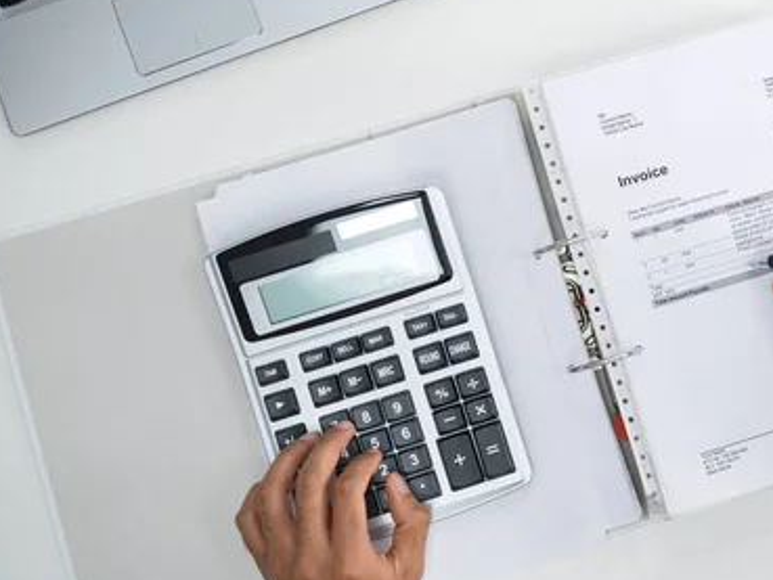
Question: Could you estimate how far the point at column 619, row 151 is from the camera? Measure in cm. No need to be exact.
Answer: The camera is 96 centimetres from the point at column 619, row 151.

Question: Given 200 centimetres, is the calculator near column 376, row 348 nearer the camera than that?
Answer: yes

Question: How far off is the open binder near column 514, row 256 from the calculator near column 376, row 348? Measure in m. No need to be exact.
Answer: About 0.11 metres apart.

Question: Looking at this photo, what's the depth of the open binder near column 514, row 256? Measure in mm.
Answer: About 970 millimetres.

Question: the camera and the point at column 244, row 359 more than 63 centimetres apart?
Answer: yes

